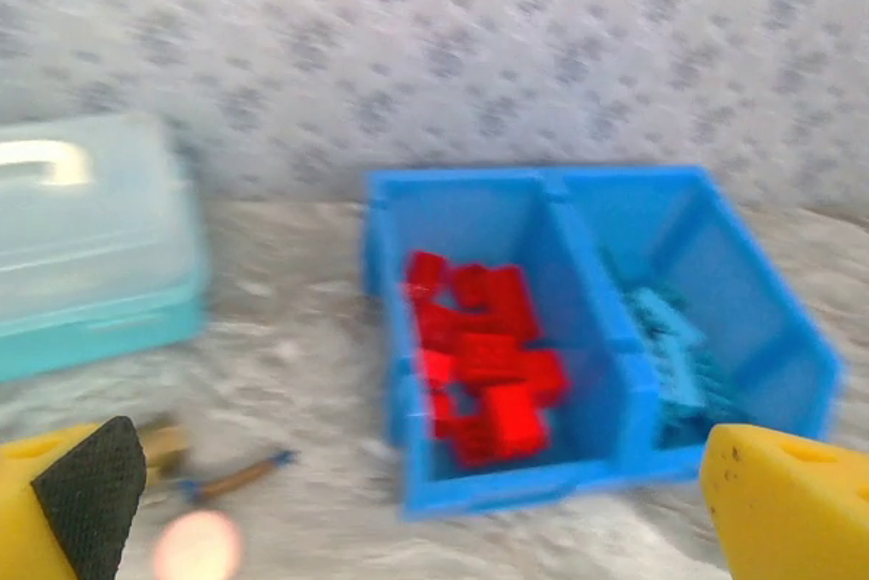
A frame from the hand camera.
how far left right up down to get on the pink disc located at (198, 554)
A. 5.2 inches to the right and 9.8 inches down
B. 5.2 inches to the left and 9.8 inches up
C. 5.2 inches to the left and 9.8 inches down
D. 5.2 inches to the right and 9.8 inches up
C
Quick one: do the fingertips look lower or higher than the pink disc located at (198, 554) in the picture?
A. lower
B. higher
B
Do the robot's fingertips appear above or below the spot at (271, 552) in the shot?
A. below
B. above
B
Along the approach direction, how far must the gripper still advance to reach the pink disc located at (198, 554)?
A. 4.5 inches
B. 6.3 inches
B
